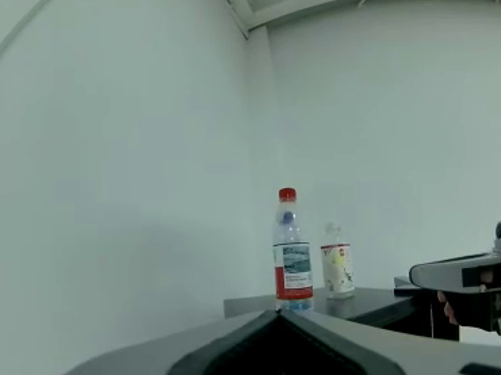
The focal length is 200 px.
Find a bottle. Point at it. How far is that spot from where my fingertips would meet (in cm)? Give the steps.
Where the fingertips would meet: at (285, 298), depth ≈ 11.0 cm
Bottle: at (294, 293), depth ≈ 30.5 cm
Forward = object depth − fingertip depth = 30.5 − 11.0 = 19.5 cm
Right of the fingertips ≈ 2.9 cm
Down from the fingertips ≈ 8.6 cm
Total distance = √(forward² + right² + down²) = √(19.5² + 2.9² + 8.6²) = 21.5 cm
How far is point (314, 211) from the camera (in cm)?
87.0
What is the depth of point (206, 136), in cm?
66.9
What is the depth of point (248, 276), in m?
0.763
